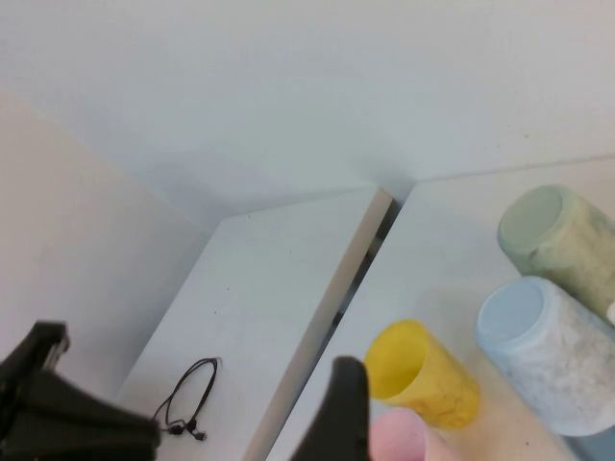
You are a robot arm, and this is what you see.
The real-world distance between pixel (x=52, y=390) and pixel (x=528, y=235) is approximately 302 millimeters.
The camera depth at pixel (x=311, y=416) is 698 millimeters.
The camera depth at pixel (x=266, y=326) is 929 millimeters.
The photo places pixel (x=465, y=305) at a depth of 613 millimeters.
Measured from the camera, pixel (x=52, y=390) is 327 millimeters away.
